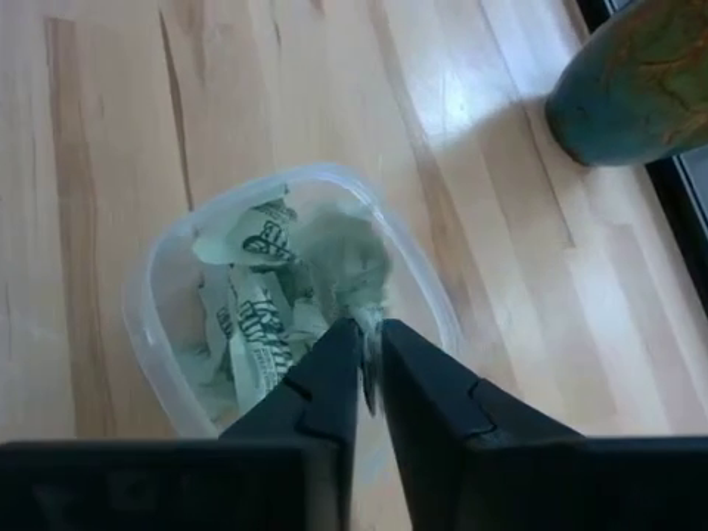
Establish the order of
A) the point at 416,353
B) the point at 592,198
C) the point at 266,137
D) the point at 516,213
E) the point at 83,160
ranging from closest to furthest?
1. the point at 416,353
2. the point at 83,160
3. the point at 266,137
4. the point at 516,213
5. the point at 592,198

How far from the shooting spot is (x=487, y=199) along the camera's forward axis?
10.52 inches

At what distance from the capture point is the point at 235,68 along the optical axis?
21.0 centimetres

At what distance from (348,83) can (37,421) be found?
0.645 feet

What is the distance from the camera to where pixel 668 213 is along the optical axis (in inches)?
14.45

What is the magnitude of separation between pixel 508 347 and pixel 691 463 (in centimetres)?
20.8

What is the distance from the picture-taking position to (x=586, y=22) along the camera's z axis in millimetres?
409

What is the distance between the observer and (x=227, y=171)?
0.191 metres

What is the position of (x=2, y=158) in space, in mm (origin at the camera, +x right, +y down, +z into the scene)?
(-114, -35, 150)

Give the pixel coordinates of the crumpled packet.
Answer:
[344,273]

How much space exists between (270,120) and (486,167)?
130 mm

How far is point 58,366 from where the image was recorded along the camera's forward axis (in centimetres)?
14.0

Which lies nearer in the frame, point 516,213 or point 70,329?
point 70,329

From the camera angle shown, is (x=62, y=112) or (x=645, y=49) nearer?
(x=62, y=112)

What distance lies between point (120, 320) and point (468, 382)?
0.399 feet

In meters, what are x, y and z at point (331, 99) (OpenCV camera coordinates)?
(-0.011, -0.081, 0.233)

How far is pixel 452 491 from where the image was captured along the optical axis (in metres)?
0.064

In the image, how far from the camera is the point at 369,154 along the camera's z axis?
234mm
